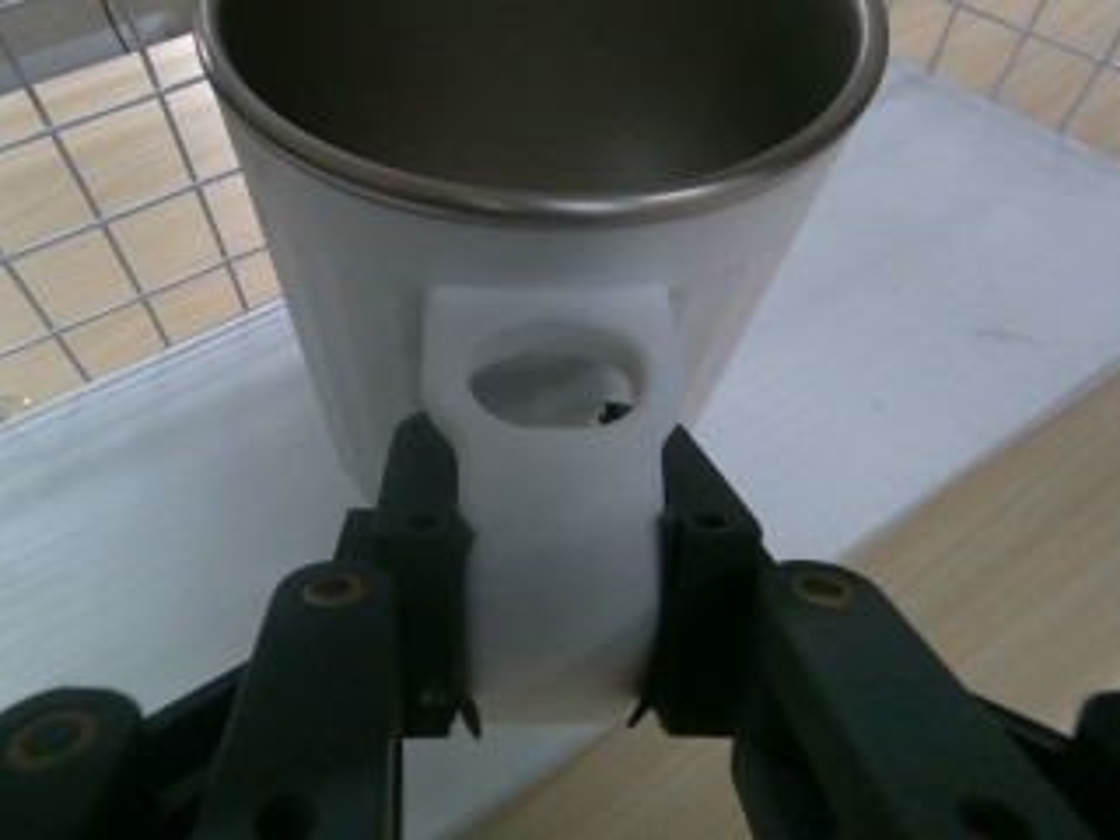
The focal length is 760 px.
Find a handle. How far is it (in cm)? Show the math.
Position in the image: (579, 659)
Edge pixels: (553, 292), (553, 719)
Size in pixels = 719 - 292 = 427 px
Real size ≈ 4.7 cm
Depth = focal length * real size / size in pixels = 760 * 4.7 / 427 = 8.4 cm
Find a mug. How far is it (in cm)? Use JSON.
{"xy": [491, 285], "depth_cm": 8.9}
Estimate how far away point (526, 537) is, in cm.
7.8
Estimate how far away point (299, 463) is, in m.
0.195
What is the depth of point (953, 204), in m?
0.241
